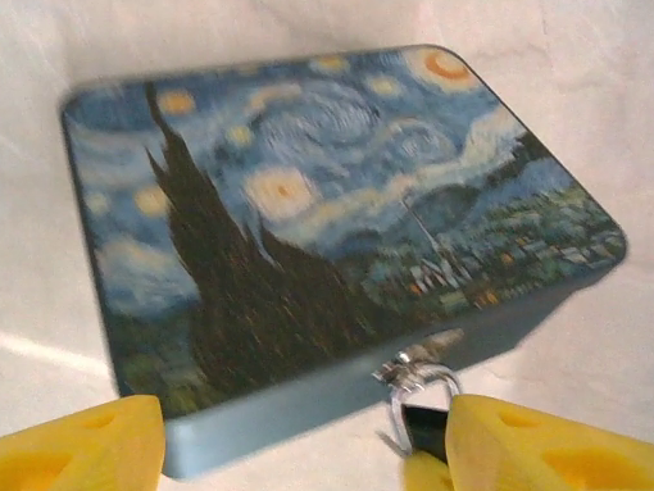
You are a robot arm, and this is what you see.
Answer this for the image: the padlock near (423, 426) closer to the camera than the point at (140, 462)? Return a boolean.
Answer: false
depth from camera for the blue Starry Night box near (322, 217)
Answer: about 17.3 centimeters
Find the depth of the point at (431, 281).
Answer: about 16.7 centimeters
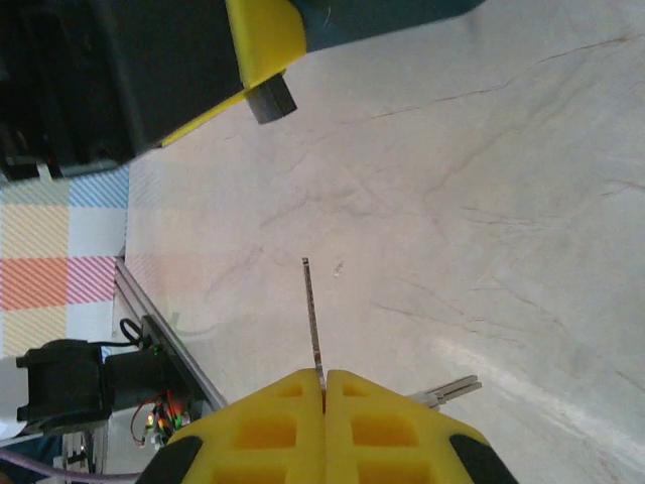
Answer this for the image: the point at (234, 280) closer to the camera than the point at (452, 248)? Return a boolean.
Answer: false
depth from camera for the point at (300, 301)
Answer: about 26.4 centimeters
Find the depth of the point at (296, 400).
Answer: about 7.6 centimeters
